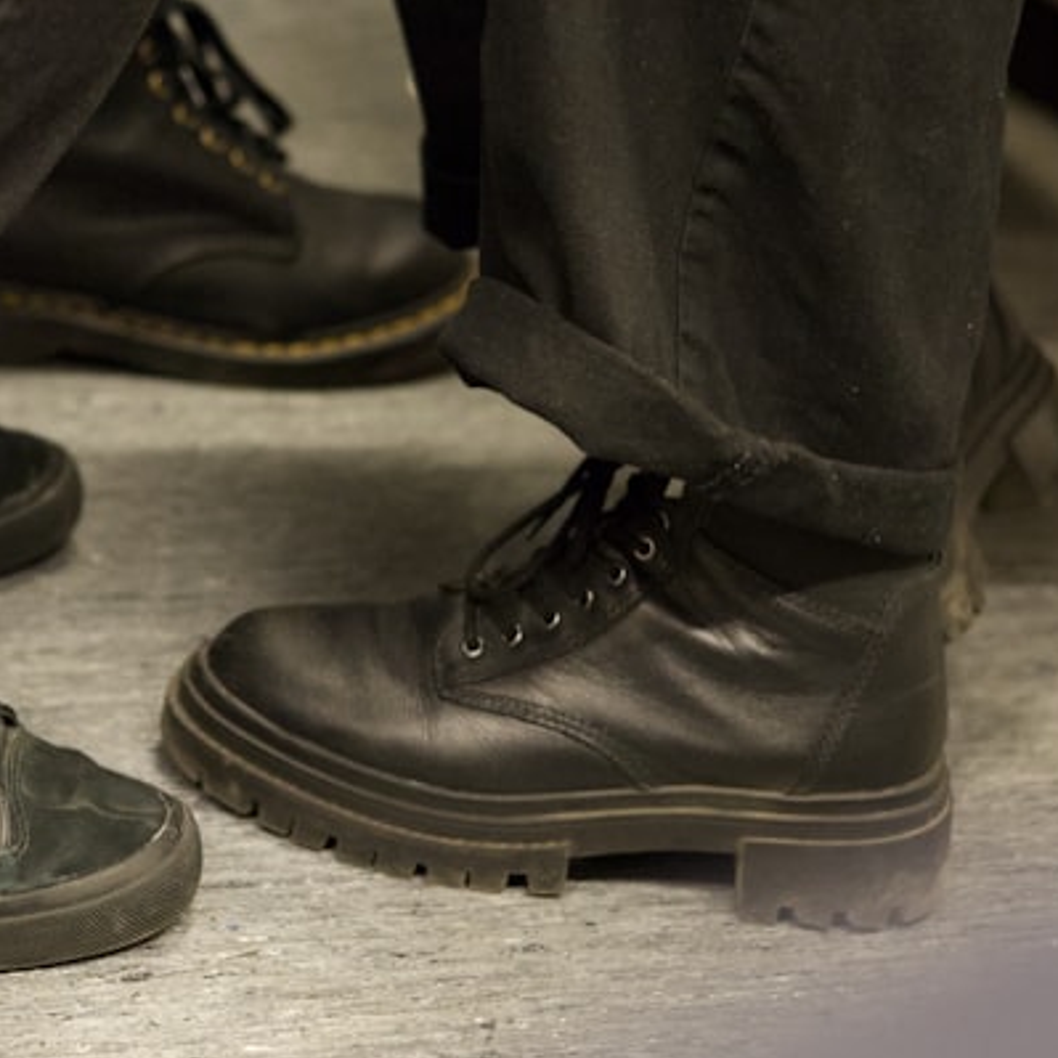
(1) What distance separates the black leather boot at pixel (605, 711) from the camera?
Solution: roughly 136 centimeters
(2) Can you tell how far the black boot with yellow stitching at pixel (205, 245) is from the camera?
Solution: roughly 174 centimeters
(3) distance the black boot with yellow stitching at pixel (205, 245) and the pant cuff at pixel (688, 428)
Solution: roughly 47 centimeters
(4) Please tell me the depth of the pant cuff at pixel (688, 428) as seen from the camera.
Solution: roughly 130 centimeters
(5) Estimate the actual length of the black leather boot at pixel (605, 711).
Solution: roughly 26 centimeters
